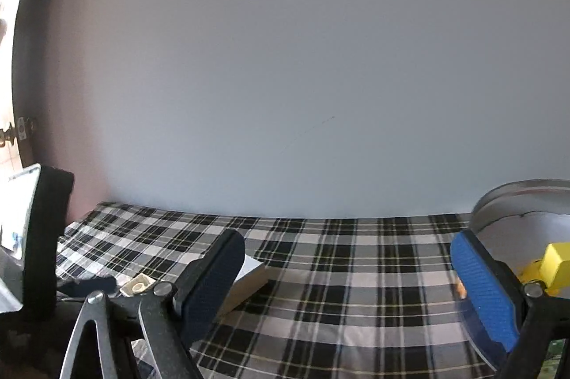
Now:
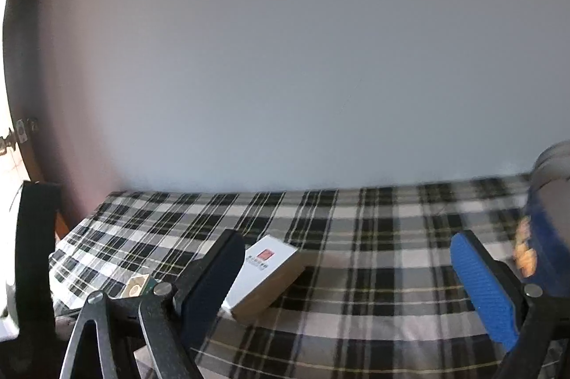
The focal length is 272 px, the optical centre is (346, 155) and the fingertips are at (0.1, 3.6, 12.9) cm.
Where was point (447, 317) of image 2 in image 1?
[385, 330]
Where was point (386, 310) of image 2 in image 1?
[332, 320]
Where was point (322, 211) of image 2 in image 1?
[289, 236]
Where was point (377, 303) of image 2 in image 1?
[325, 314]
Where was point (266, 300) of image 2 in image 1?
[231, 304]
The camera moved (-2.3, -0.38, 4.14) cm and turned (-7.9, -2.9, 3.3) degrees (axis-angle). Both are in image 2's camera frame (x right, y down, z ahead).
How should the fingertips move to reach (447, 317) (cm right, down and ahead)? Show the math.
Same point in image 1: (385, 330)
Lens distortion: too large to triangulate
Estimated depth ≈ 15.7 cm
Right of the camera ≈ 7.2 cm
Down from the camera ≈ 11.5 cm
Offset = (right, down, depth) − fingertips = (7.2, 11.5, 15.7) − (0.1, 3.6, 12.9) = (7.1, 7.9, 2.8) cm
If I closed now, would that point be between the fingertips? no
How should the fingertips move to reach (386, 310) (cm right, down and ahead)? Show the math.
Same point in image 1: (332, 320)
Lens distortion: too large to triangulate
Estimated depth ≈ 17.3 cm
Right of the camera ≈ 2.9 cm
Down from the camera ≈ 11.3 cm
Offset = (right, down, depth) − fingertips = (2.9, 11.3, 17.3) − (0.1, 3.6, 12.9) = (2.8, 7.7, 4.4) cm
If I closed now, would that point be between the fingertips? no
